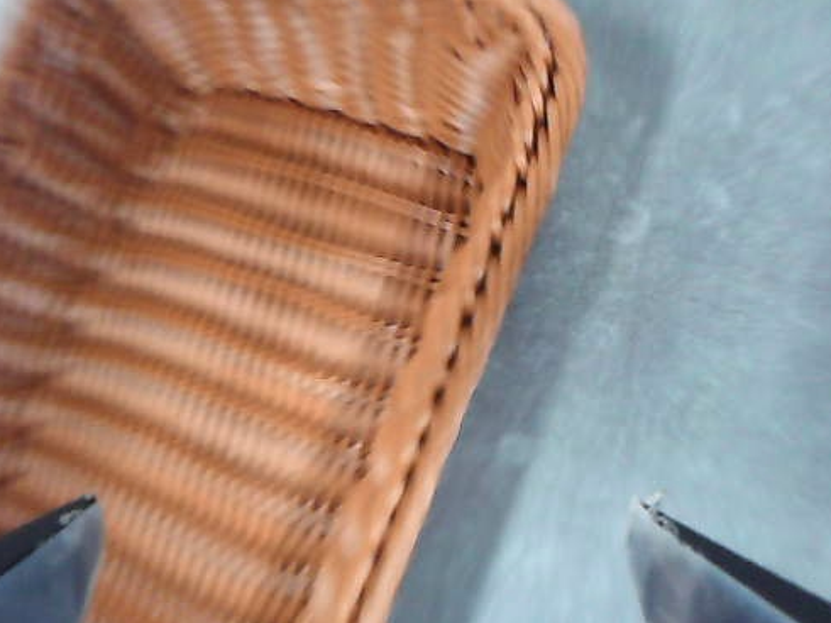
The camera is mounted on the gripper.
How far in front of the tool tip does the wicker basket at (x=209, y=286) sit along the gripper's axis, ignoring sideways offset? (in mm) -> 160 mm
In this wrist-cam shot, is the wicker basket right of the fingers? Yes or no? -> no
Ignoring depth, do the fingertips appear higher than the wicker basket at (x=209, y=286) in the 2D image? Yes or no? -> no
